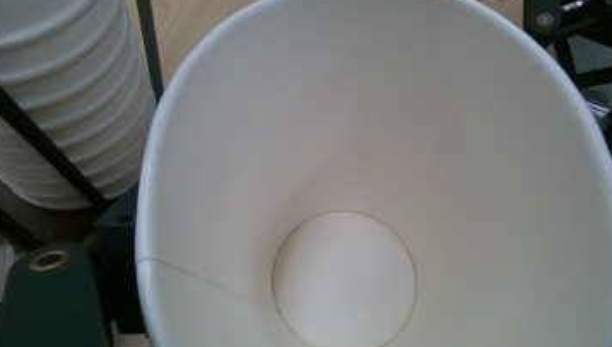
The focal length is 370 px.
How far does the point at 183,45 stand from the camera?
0.959ft

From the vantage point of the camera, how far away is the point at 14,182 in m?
0.177

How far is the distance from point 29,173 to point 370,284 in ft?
0.515

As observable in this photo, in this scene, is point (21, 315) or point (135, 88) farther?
point (135, 88)

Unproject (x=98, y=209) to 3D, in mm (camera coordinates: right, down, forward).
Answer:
(-111, 19, 197)

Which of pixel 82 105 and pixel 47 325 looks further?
pixel 82 105

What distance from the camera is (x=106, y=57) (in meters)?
0.146

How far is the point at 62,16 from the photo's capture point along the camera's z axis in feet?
0.395

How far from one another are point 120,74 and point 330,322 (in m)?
0.132

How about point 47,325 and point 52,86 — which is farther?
point 52,86

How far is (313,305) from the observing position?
0.126 metres

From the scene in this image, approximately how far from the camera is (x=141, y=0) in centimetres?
16.4

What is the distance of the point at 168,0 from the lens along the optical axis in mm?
316

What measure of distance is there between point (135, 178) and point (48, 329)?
16.6cm

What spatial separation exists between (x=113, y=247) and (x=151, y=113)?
148mm

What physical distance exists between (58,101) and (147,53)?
0.207 feet

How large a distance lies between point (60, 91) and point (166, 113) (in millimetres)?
96

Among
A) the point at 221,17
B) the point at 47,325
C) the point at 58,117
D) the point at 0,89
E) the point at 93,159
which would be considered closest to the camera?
the point at 47,325

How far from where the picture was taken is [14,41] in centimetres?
11.3

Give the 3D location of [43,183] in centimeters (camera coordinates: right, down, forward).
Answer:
(-12.5, 0.5, 17.5)

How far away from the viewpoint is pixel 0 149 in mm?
150

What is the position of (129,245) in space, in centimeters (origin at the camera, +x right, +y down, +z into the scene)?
(-3.2, 1.3, 6.7)

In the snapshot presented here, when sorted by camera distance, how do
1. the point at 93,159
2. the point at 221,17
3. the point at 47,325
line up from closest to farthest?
the point at 47,325 → the point at 93,159 → the point at 221,17
